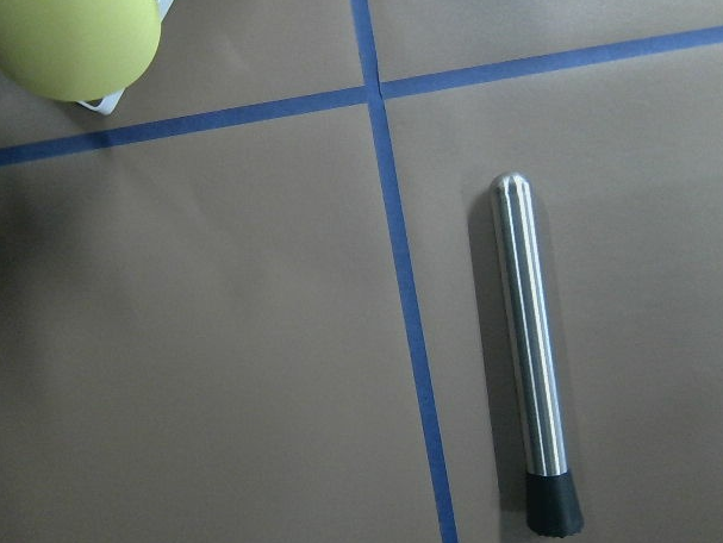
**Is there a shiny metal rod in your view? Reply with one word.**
Yes

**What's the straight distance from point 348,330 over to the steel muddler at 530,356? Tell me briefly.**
approx 10.6 cm

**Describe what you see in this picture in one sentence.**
A shiny metal rod with a black end lies on a brownish-gray surface marked with crossing blue lines, and a rounded yellow-green object is partly visible in the upper left corner.

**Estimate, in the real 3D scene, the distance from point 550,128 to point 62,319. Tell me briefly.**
Around 30.6 cm.

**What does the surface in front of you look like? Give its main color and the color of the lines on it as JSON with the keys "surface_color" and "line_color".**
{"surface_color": "brownish gray", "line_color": "blue"}

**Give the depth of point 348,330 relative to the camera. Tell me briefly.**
32.7 cm.

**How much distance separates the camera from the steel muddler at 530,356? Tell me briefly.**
I'd say 31.6 cm.

